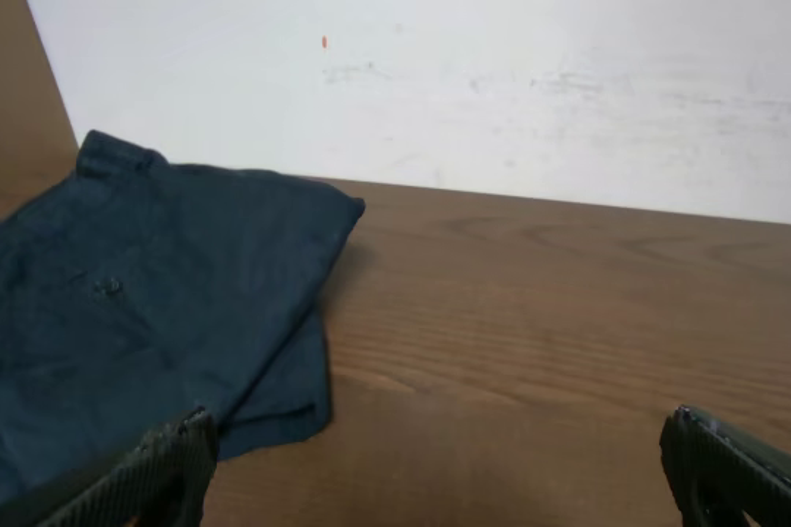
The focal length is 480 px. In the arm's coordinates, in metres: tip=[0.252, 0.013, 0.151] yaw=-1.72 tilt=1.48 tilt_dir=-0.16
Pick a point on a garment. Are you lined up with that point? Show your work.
Garment: pixel (148, 275)
Going straight down, the gripper lands: below the picture
Error right in the picture ≈ -0.203 m
Error up in the picture ≈ 0.222 m
Picture right, in the arm's axes = (cos(yaw), sin(yaw)) = (cos(-1.72), sin(-1.72)) = (-0.149, -0.989)
Picture up, in the arm's axes = (-sin(yaw), cos(yaw)) = (0.989, -0.149)
Move = error right × picture right + error up × picture up = -0.203 × (-0.149, -0.989) + 0.222 × (0.989, -0.149) = (0.250, 0.168) m
Target = tip + move = (0.252, 0.013) + (0.250, 0.168) = (0.502, 0.181) m
Length of the move = √(0.250² + 0.168²) = 0.301 m
Lined up (within 0.02 m)? 0.301 ≥ 0.02, so no
